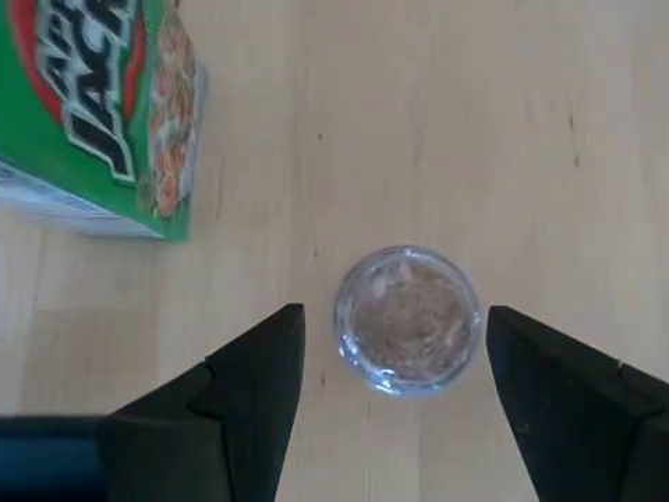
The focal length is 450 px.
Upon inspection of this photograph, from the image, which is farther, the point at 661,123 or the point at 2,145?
the point at 661,123

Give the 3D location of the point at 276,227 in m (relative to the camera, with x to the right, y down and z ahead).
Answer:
(-0.022, -0.009, 0.175)

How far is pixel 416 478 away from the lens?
15.8cm

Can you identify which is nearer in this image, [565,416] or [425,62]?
[565,416]

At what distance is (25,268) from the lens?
0.18 metres

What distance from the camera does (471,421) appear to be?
161 mm

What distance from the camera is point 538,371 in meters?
0.08

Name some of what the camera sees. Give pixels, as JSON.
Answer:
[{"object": "small clear spice jar", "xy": [406, 320]}]

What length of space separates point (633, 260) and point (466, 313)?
0.335 feet

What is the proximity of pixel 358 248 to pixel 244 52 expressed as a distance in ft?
0.31

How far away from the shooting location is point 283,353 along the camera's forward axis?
0.09 meters

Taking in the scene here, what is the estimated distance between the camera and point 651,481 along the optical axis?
54 mm

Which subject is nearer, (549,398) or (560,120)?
(549,398)

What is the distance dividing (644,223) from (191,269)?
176mm

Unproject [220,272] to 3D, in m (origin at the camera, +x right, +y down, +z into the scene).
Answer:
(-0.042, 0.008, 0.173)

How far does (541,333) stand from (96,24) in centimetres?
12.1

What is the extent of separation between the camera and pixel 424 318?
110 millimetres

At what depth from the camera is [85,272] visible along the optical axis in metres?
0.17
